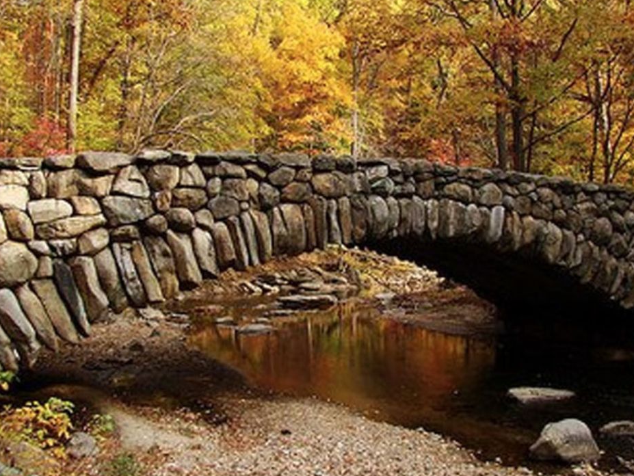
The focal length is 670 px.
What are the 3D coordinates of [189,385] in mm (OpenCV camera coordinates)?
(-1657, 1918, 8716)

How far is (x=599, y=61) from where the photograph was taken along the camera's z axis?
38.5 feet

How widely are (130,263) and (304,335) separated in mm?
6810

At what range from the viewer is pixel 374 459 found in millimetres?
5882

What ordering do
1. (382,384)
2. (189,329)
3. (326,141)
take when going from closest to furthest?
(382,384), (189,329), (326,141)

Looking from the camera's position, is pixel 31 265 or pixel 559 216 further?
pixel 559 216

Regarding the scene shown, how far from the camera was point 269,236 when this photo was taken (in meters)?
6.58

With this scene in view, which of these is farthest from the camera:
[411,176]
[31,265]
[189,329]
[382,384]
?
[189,329]

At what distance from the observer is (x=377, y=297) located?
54.7ft

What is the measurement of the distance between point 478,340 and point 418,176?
579 cm

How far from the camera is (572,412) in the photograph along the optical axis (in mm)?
7942

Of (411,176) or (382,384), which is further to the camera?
(382,384)

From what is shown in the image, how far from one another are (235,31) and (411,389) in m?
13.8

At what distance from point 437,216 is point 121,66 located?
12.2 m

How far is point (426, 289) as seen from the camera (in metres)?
17.6

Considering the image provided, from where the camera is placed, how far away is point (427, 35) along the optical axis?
11.3m

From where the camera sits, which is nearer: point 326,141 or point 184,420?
point 184,420

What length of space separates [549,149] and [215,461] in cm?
1115

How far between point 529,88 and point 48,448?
9019 millimetres

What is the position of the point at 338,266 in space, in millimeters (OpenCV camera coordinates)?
(634, 820, 19346)

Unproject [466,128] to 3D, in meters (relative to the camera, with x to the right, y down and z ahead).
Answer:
(3.46, -2.53, 15.45)

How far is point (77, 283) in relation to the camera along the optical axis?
5318mm

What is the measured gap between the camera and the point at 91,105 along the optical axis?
1622cm
